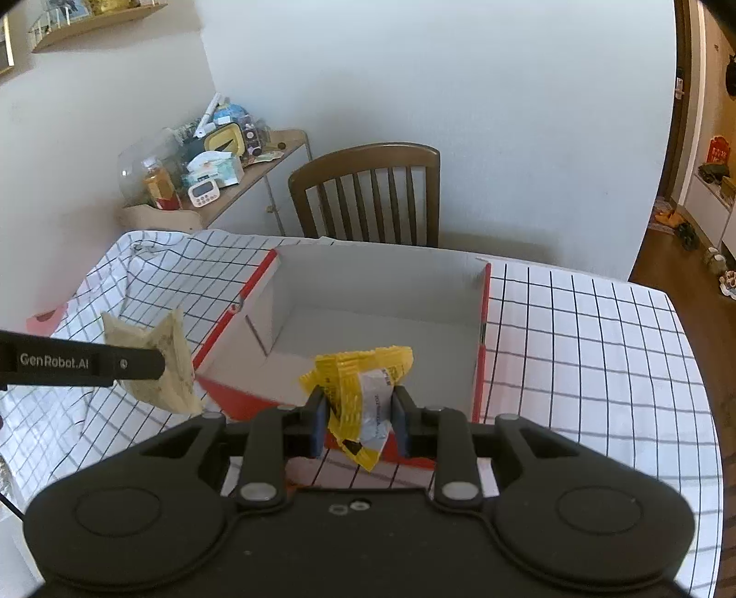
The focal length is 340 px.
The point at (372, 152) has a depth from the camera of 91.4 cm.
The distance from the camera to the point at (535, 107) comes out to 80.7 cm.
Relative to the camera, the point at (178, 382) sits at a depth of 20.1 cm.
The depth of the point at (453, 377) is 39.0 cm.
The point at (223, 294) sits 56.9 cm from the camera.
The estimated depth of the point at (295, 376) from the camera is 42.6 cm.
